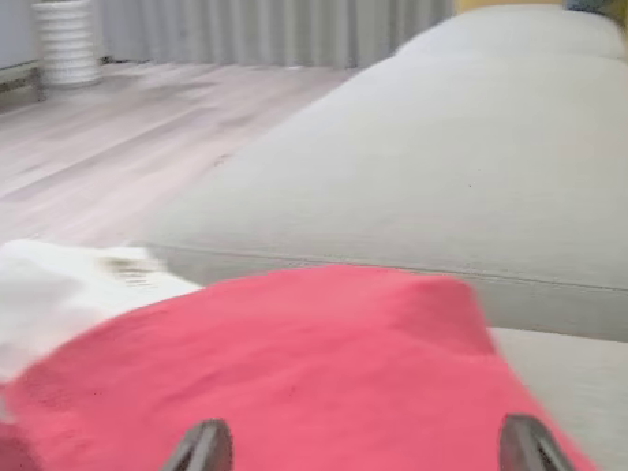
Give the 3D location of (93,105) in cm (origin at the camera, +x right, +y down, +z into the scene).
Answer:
(-91.8, -52.3, 305.4)

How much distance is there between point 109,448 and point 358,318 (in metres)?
0.10

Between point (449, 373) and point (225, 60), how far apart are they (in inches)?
155.59

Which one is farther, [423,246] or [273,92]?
[273,92]

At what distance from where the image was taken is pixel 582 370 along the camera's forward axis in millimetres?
311

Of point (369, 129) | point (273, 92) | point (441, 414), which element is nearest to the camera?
point (441, 414)

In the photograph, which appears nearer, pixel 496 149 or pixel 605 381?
pixel 605 381

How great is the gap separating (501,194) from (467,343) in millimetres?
371

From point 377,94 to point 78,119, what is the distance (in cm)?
203.3

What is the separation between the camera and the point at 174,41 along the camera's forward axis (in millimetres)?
4079

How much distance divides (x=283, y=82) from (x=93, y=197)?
1760 mm

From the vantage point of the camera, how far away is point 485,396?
0.733ft

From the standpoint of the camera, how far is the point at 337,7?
3745 millimetres

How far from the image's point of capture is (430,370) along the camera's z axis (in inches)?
8.91

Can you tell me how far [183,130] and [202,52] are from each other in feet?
5.29

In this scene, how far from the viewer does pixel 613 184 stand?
2.087 feet

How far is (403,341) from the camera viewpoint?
234 mm

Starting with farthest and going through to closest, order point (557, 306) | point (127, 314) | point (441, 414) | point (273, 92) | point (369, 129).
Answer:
point (273, 92) → point (369, 129) → point (557, 306) → point (127, 314) → point (441, 414)

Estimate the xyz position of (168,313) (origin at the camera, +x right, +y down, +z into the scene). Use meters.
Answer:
(-0.050, 0.027, 0.237)

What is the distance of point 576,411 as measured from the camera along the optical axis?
10.67 inches

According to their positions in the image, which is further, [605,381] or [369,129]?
[369,129]

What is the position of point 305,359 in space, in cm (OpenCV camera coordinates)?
(-0.3, 4.1, 22.3)

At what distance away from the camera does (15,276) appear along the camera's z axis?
246mm
